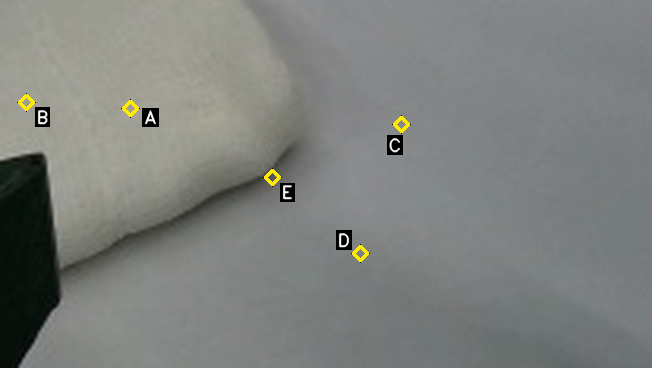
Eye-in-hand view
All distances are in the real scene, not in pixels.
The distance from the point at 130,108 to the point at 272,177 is 4.5 centimetres.
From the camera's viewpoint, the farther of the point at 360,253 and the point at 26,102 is the point at 26,102.
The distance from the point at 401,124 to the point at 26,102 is 10.0 centimetres.
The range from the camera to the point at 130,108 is 17.2 centimetres.
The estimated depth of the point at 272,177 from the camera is 15.5 centimetres.
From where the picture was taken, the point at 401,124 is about 15.7 centimetres away.
